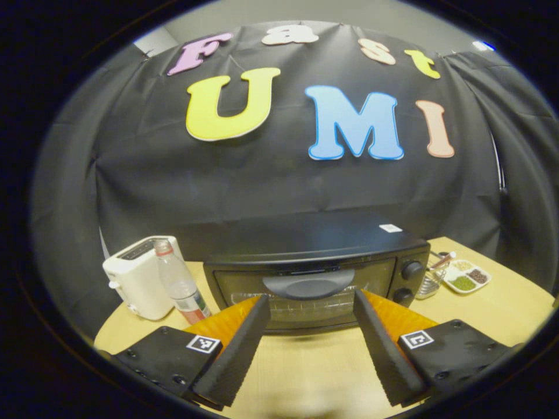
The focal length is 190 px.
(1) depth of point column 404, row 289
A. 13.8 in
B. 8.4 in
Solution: B. 8.4 in
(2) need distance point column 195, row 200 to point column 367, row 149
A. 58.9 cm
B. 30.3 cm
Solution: A. 58.9 cm
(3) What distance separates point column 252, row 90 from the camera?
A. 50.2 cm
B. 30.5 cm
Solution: A. 50.2 cm
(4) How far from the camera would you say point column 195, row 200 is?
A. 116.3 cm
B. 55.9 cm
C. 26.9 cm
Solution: B. 55.9 cm
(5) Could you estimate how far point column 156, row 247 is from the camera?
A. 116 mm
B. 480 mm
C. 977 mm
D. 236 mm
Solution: D. 236 mm
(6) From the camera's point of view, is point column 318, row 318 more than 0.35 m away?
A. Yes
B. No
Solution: B. No
